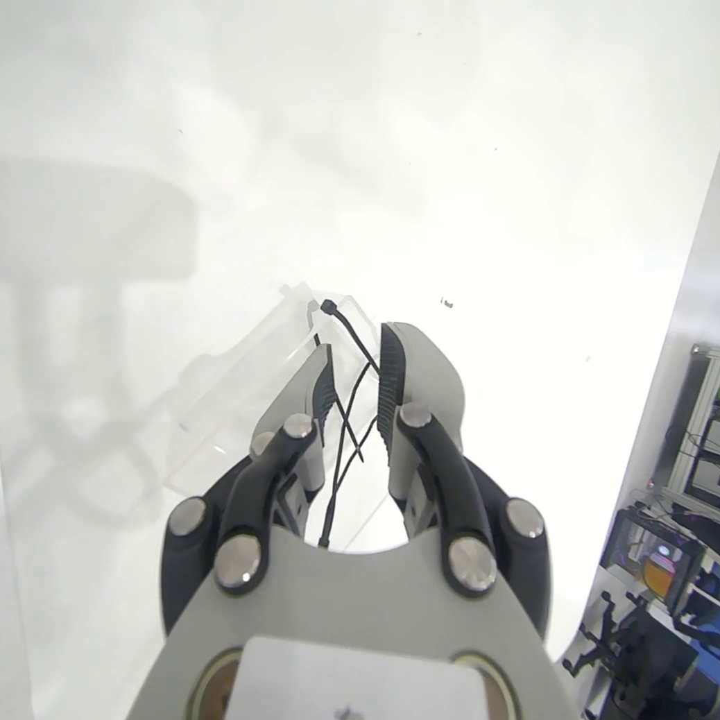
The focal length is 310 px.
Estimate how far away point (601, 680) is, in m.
2.61
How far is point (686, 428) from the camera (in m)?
2.45
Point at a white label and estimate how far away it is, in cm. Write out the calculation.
Location: (288, 685)
Edge pixels: (234, 684), (483, 684)
Span in pixels = 483 - 234 = 249 px
True span ~ 3.4 cm
Distance = focal length * true span / span in pixels = 310 * 3.4 / 249 = 4.2 cm
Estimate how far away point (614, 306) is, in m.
0.31
